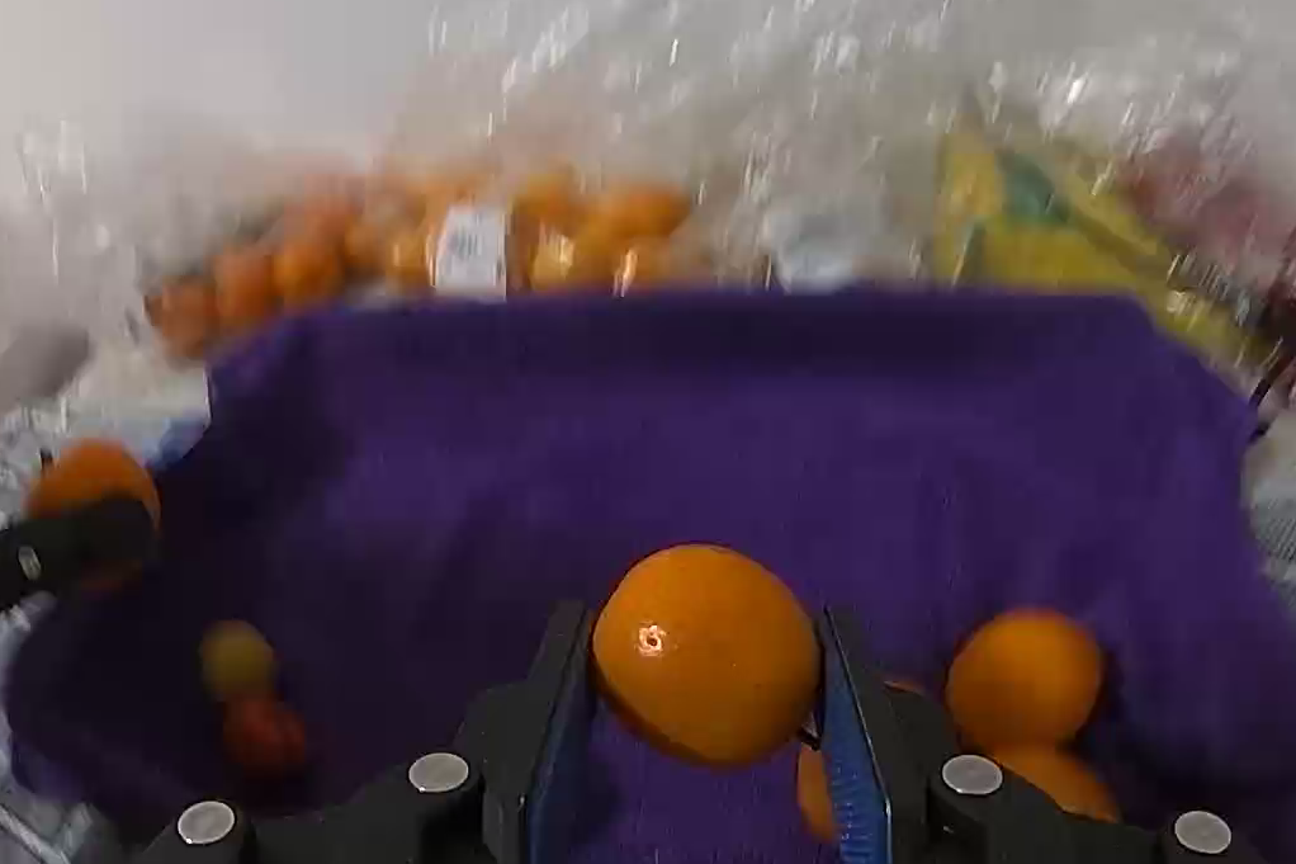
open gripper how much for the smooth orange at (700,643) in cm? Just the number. 3.2
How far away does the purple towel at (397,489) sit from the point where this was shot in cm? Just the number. 25.9
